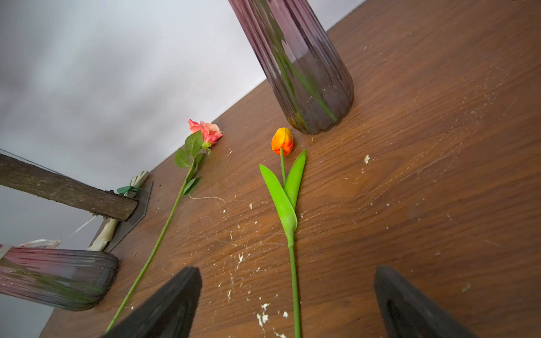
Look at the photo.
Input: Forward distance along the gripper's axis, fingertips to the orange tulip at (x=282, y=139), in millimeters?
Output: 211 mm
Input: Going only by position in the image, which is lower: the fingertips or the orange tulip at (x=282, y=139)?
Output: the fingertips
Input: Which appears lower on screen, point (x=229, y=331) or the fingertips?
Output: point (x=229, y=331)
